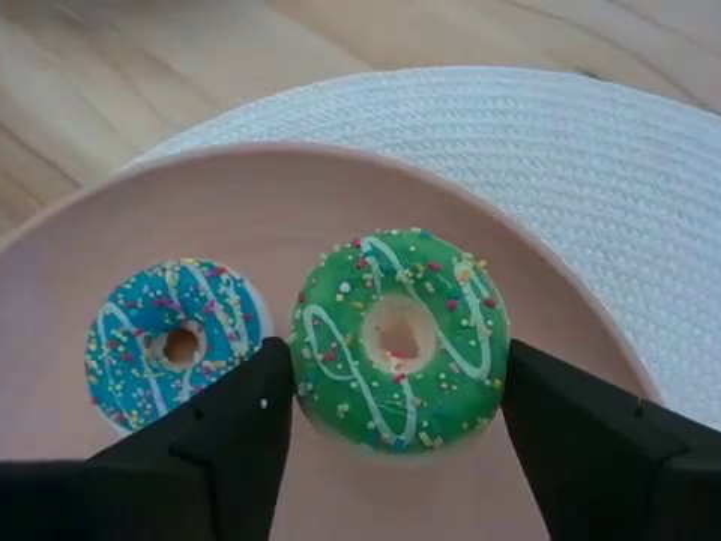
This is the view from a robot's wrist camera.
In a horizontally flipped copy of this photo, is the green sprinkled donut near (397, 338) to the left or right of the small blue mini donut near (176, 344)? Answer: Left.
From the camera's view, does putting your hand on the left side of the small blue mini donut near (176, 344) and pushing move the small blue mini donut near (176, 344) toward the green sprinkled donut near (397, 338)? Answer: Yes.
